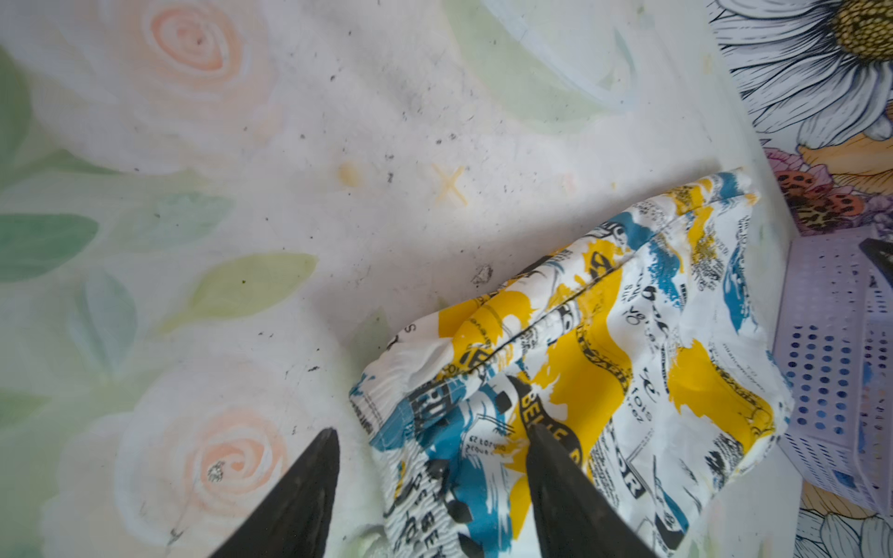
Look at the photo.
Query: camera to the printed garment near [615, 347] distance pls
Reply in plain English.
Result: That's 22.0 cm.
Query: gripper has to go left to reach the printed garment? (yes/no)
Result: no
